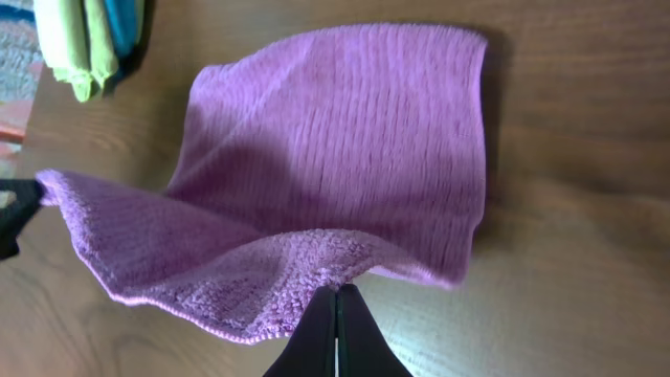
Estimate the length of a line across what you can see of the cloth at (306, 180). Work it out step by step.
Actual size: about 24.2 cm
Edge pixels: (75, 249), (482, 129)
Size in pixels = sqrt((482 - 75)^2 + (249 - 129)^2) = 424 px
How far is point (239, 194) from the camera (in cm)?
27.8
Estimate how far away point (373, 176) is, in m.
0.214
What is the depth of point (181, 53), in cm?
38.7
